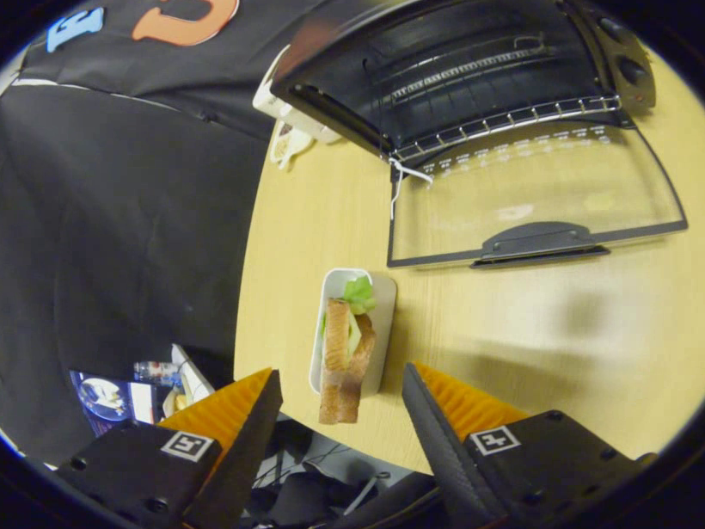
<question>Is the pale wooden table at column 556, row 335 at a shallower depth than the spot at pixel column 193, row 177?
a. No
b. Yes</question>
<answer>b. Yes</answer>
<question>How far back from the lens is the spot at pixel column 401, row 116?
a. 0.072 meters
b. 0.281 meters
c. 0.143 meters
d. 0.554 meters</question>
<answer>b. 0.281 meters</answer>
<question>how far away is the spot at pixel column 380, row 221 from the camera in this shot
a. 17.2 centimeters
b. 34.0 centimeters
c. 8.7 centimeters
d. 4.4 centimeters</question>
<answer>b. 34.0 centimeters</answer>
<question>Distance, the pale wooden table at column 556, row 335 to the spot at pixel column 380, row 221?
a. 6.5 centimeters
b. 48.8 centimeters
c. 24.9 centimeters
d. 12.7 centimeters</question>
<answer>c. 24.9 centimeters</answer>
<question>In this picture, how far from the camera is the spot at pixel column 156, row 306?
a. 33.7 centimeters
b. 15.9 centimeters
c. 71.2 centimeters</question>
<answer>c. 71.2 centimeters</answer>
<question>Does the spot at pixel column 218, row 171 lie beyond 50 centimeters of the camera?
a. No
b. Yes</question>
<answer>b. Yes</answer>
